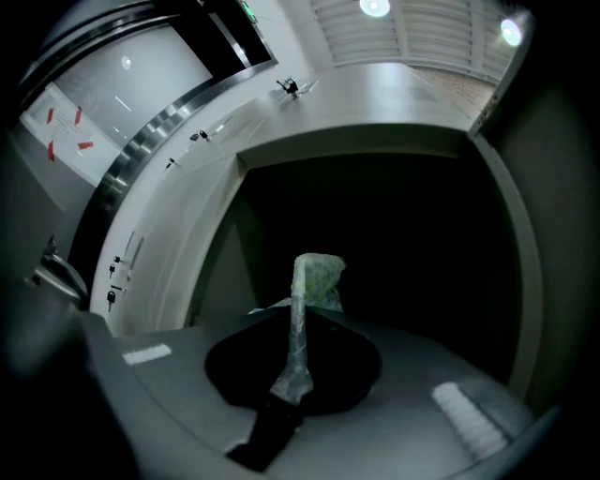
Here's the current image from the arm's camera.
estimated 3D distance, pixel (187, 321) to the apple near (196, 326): Not found
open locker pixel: (394, 142)
